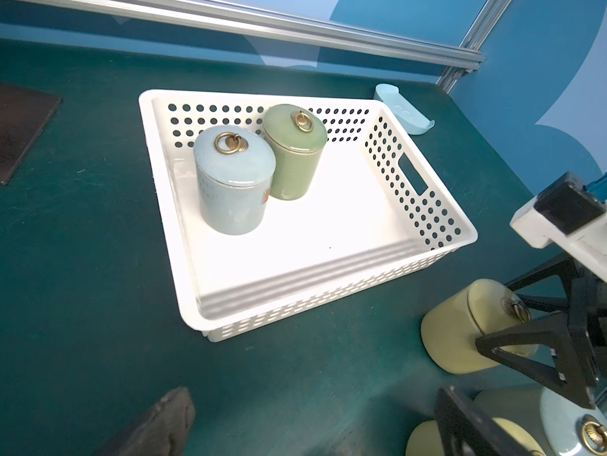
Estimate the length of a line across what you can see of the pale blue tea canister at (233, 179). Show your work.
Physical size ~ 7.3 cm
Opposite edges: (198, 184), (272, 175)
Apparent size = sqrt((272 - 198)**2 + (184 - 175)**2) = 75 px
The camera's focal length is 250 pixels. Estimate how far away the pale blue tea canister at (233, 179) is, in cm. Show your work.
Depth = focal length * physical size / apparent size = 250 * 7.3 / 75 = 24.3 cm
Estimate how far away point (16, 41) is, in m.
0.350
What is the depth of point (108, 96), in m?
0.350
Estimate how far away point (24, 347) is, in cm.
20.3
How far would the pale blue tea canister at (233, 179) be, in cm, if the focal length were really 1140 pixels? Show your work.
Depth = focal length * physical size / apparent size = 1140 * 7.3 / 75 = 111.0 cm
